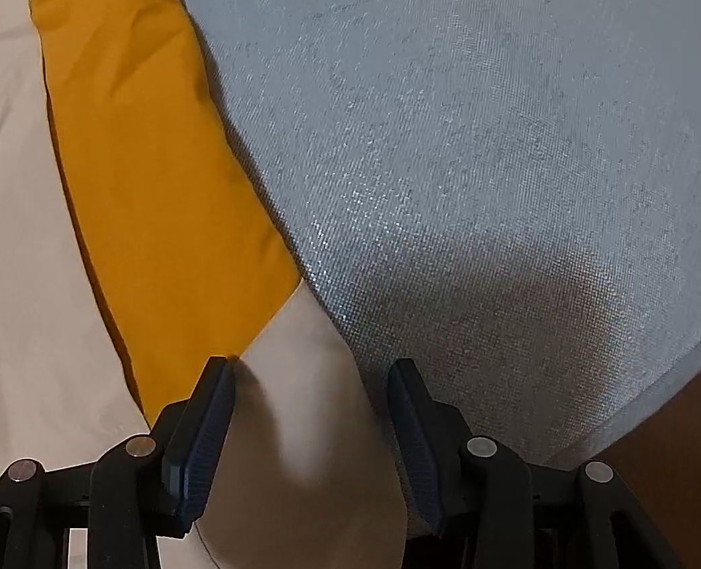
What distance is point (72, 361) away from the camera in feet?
0.403

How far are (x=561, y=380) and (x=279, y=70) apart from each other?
0.501ft

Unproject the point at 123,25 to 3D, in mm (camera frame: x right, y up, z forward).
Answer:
(-95, 110, 131)

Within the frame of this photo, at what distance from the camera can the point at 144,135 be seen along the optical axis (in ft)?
0.423

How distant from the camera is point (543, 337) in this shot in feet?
0.425

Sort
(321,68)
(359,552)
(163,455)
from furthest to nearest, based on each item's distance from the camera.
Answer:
(321,68) → (359,552) → (163,455)

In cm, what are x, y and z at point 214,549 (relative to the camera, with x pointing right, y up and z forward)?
(-4.1, -8.6, 10.8)

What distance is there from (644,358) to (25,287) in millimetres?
243

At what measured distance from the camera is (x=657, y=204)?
13.8cm

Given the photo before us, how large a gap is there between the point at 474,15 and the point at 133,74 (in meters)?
0.146

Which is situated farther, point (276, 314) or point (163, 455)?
point (276, 314)

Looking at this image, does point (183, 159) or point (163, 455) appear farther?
point (183, 159)

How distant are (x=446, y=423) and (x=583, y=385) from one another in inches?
2.80

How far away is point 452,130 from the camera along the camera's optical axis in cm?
13.9

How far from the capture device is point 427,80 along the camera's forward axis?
0.142 meters

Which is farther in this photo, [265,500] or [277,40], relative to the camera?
[277,40]

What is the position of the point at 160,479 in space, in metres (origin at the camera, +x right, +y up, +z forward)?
(-0.037, -0.040, 0.070)

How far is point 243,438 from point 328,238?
6.8 centimetres

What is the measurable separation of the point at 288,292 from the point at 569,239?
0.329ft

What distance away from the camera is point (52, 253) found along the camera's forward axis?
12.7 cm

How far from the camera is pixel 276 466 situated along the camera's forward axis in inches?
4.45

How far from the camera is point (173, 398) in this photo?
120 millimetres

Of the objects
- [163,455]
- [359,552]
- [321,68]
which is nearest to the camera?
[163,455]
